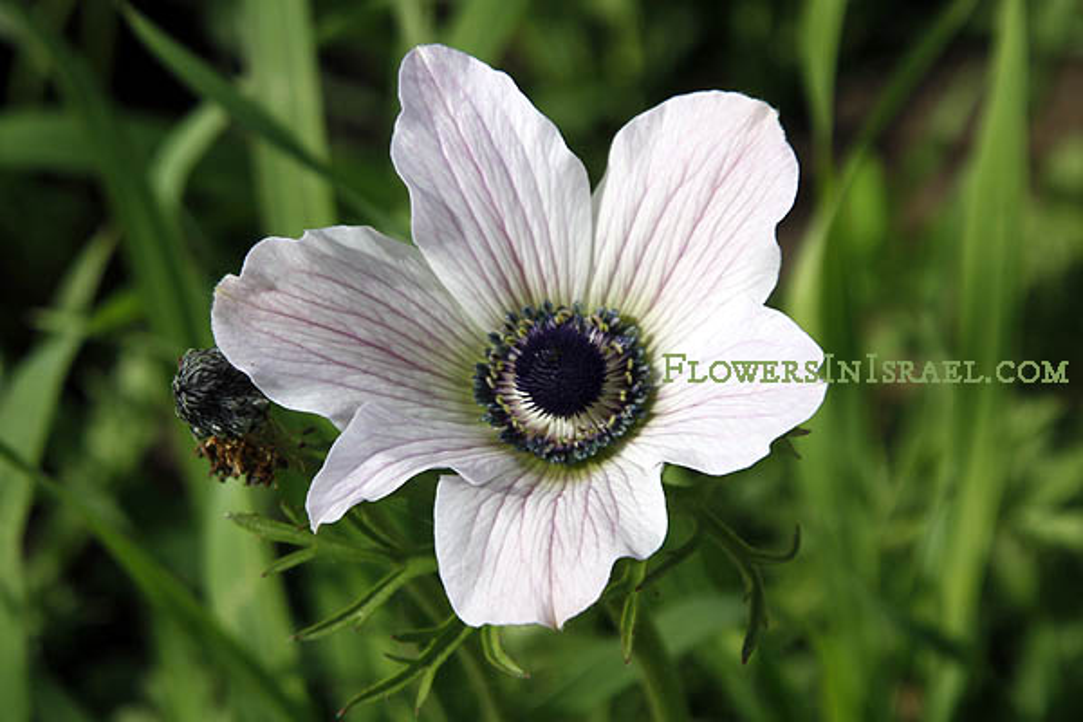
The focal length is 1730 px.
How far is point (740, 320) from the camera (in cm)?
14.4
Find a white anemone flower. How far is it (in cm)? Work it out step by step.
Pixel: (533, 333)
Edges: (311, 490), (793, 186)
Size in pixels = sqrt((793 - 311)^2 + (490 - 186)^2) = 570 px
Physical size ≈ 4.9 cm
Depth = focal length * physical size / size in pixels = 1730 * 4.9 / 570 = 14.9 cm
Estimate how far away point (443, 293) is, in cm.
15.6
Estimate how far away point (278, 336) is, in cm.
14.4
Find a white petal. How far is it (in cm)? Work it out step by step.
Pixel: (490, 186)
Edges: (425, 46), (540, 298)
Size in pixels = sqrt((540 - 425)^2 + (298 - 46)^2) = 277 px
Physical size ≈ 2.5 cm
Depth = focal length * physical size / size in pixels = 1730 * 2.5 / 277 = 15.6 cm
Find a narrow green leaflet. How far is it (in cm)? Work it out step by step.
Pixel: (307, 538)
Edges: (226, 515), (392, 560)
Size in pixels = sqrt((392 - 226)^2 + (560 - 515)^2) = 172 px
Physical size ≈ 1.5 cm
Depth = focal length * physical size / size in pixels = 1730 * 1.5 / 172 = 15.1 cm
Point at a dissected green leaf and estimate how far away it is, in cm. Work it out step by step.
Pixel: (369, 600)
Edges: (298, 639), (434, 560)
Size in pixels = sqrt((434 - 298)^2 + (639 - 560)^2) = 157 px
Physical size ≈ 1.4 cm
Depth = focal length * physical size / size in pixels = 1730 * 1.4 / 157 = 15.4 cm
